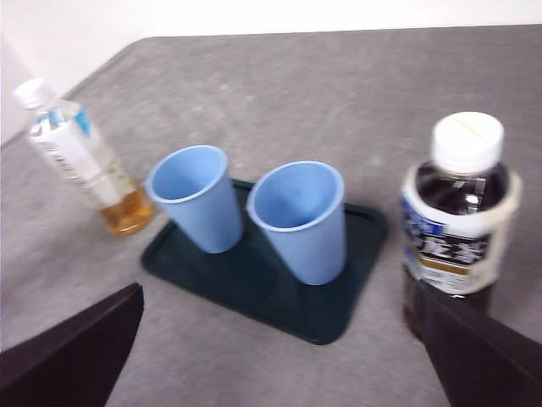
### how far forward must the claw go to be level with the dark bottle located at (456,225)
8.6 centimetres

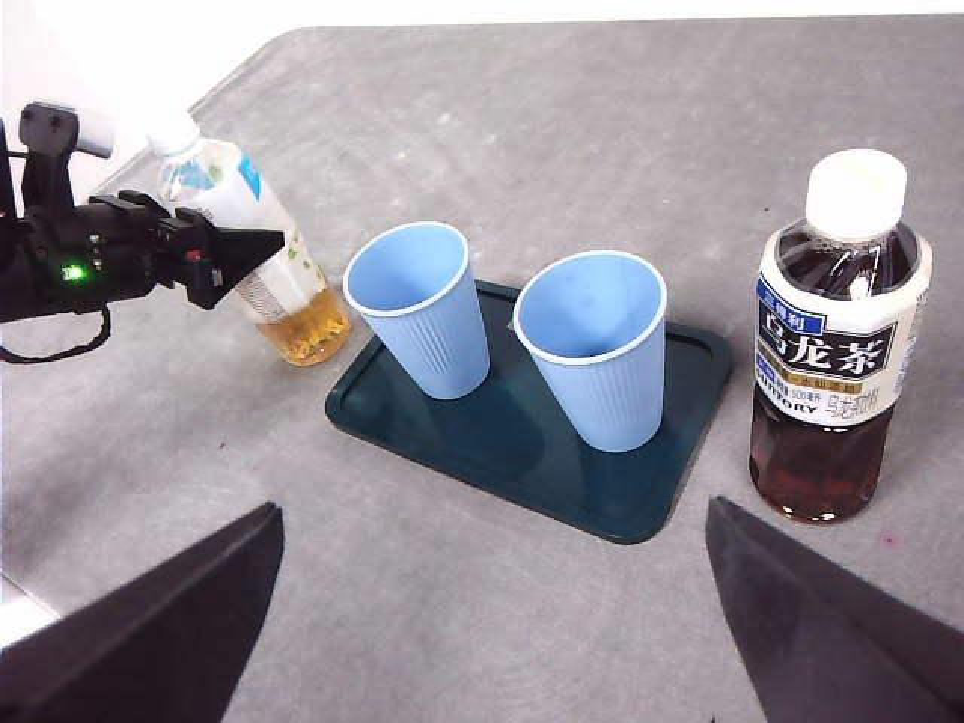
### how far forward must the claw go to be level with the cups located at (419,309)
28.7 centimetres

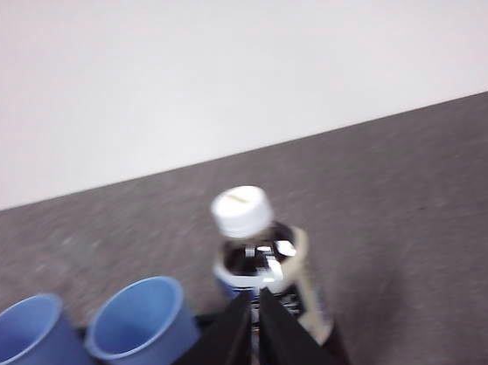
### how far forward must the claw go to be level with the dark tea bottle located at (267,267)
9.5 centimetres

